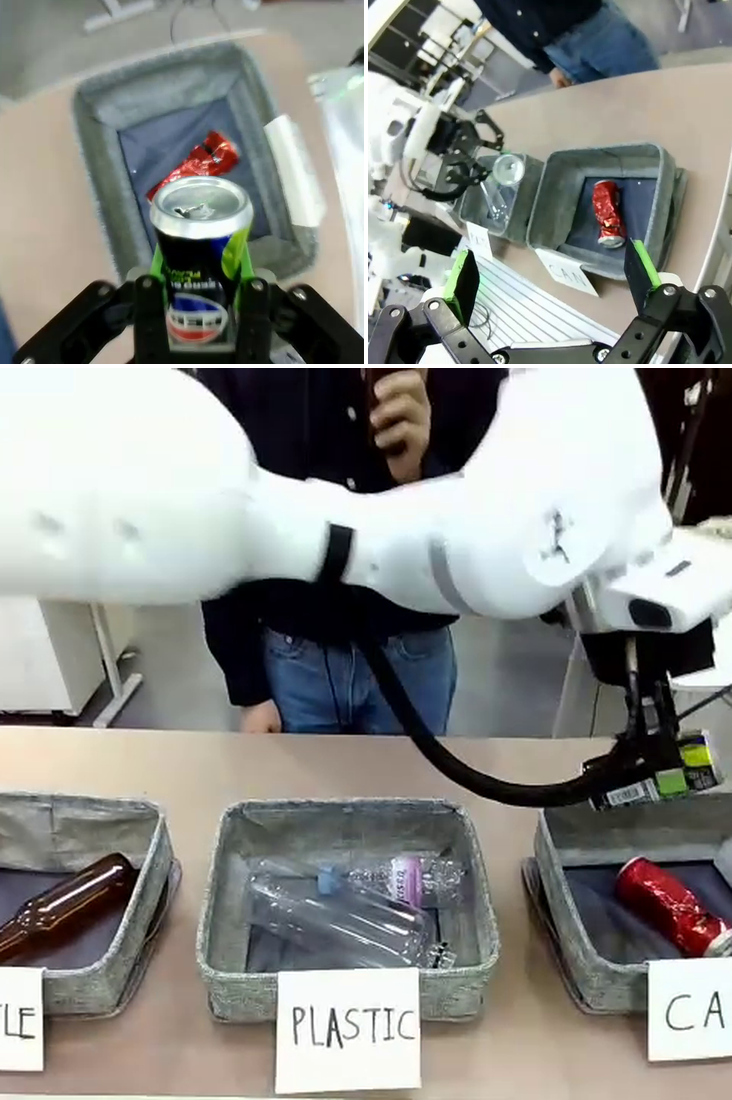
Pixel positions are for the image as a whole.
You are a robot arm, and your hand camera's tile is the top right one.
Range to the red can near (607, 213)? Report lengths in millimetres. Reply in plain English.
It's about 502 mm away.
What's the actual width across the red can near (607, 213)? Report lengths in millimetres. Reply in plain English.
It measures about 45 mm.
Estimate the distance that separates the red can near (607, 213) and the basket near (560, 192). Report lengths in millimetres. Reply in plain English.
roughly 153 mm
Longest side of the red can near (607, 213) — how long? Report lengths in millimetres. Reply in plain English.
132 mm, roughly.
